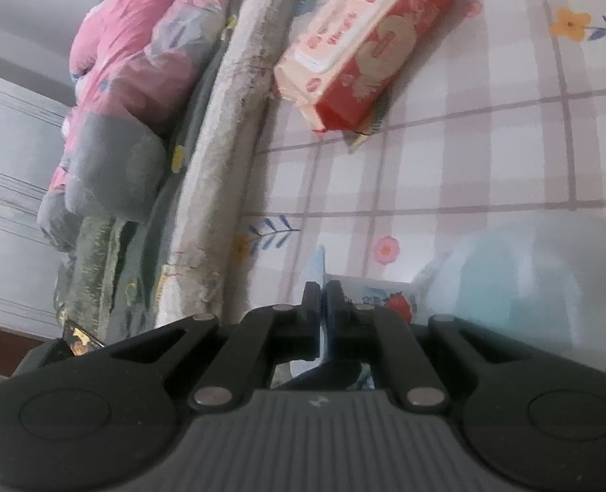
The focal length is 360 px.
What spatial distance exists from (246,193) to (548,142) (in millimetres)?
305

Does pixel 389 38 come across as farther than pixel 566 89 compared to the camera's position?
Yes

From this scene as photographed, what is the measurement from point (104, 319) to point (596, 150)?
733 mm

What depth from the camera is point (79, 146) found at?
1.518ft

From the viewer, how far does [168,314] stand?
0.35 m

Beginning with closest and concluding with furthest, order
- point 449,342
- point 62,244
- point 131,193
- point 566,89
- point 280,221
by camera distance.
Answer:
point 449,342, point 566,89, point 280,221, point 131,193, point 62,244

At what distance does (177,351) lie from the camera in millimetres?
72

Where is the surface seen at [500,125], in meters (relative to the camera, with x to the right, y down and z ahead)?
(0.130, -0.078, 0.203)

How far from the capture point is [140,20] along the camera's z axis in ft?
2.87

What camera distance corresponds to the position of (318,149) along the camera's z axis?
334 millimetres

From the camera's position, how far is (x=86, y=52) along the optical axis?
1.22 meters

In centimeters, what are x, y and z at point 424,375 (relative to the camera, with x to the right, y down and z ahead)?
(2.3, 2.5, 6.3)

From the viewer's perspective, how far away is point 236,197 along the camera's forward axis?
1.257ft

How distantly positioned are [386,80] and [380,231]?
0.423 feet

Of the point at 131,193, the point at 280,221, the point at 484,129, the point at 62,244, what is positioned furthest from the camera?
the point at 62,244

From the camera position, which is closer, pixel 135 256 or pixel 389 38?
pixel 389 38

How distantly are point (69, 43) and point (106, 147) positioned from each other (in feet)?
10.53

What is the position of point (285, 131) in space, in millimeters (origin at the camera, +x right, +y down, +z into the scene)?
(-19, -123, 375)

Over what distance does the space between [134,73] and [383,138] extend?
43.0 centimetres

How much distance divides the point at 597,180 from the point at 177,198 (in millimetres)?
478

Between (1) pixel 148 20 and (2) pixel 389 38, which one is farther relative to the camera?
(1) pixel 148 20

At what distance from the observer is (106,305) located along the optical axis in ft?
1.98

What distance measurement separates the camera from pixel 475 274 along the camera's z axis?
12.1 cm
